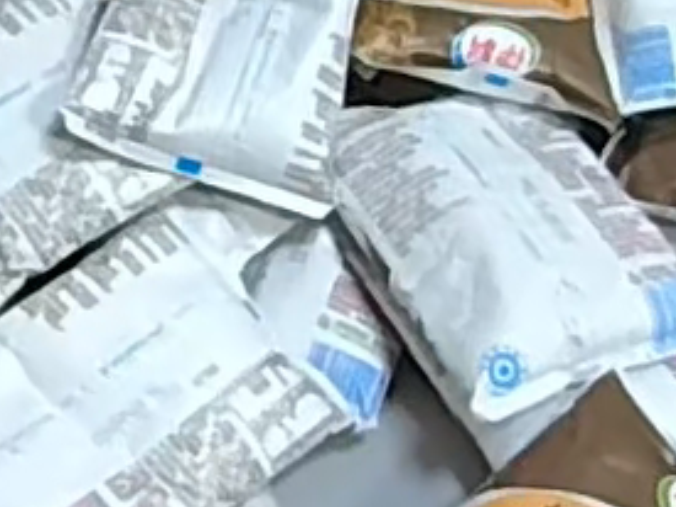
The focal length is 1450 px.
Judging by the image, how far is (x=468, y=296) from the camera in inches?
17.65

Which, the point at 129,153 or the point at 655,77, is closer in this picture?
the point at 129,153

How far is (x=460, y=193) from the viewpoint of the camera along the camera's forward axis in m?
0.470

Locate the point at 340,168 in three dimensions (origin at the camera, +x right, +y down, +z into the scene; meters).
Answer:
(0.001, -0.028, 0.483)

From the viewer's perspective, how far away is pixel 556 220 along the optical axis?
468 millimetres

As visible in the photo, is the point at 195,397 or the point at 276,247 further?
the point at 276,247

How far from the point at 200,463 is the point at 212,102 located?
0.372ft

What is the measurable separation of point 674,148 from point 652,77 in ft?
0.088

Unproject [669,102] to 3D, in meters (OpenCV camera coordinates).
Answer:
(0.118, -0.054, 0.518)

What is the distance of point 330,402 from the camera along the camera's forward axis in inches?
18.14

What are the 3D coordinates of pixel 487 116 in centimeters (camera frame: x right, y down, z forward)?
(5.2, -4.7, 50.4)

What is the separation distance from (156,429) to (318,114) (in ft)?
0.374

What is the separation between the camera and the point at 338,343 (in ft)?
1.552

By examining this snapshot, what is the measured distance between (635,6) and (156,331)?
0.706ft

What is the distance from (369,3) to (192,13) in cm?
6.1

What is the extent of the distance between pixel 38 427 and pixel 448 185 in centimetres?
15.1

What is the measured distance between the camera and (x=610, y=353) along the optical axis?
0.450 meters

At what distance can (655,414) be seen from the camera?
44.8 centimetres

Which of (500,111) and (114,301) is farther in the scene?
(500,111)

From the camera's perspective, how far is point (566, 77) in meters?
0.500

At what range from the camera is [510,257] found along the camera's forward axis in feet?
1.483
